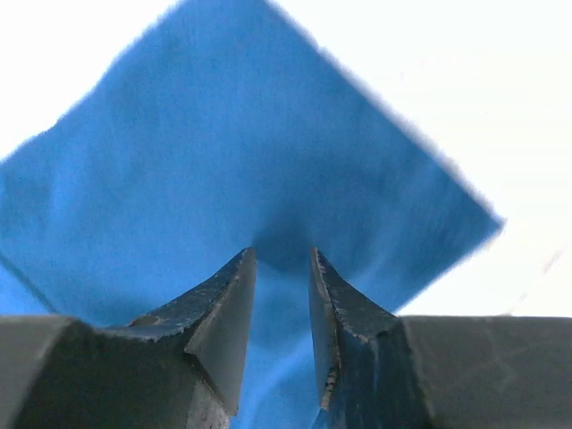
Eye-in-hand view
Depth difference? the spot at pixel (x=244, y=156) vs. the spot at pixel (x=186, y=315).
A: 106 mm
B: 67 mm
B

Which is farther out, the spot at pixel (x=281, y=323) or the spot at pixel (x=105, y=142)?
A: the spot at pixel (x=105, y=142)
B: the spot at pixel (x=281, y=323)
B

How far off is the spot at pixel (x=270, y=287) from whoever took this picture?
A: 171 mm
B: 87 mm
A

How far does the camera sit from the spot at pixel (x=119, y=315)?
A: 175 mm
B: 39 mm
C: 83 mm
D: 367 mm
A

Estimate the camera's range to the spot at pixel (x=464, y=72).
A: 34 mm
B: 67 mm
C: 17 mm
D: 133 mm
D

Judging from the image, how far is the spot at pixel (x=244, y=156) from the spot at pixel (x=281, y=323)?
A: 26 mm
B: 47 mm
C: 88 mm
C

